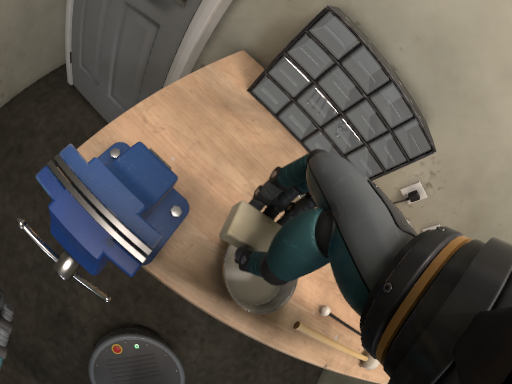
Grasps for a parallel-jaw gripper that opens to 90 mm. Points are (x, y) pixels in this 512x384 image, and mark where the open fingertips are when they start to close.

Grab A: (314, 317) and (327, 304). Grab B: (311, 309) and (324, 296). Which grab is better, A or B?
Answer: A

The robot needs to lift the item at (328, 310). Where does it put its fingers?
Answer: [[320, 319], [322, 301]]

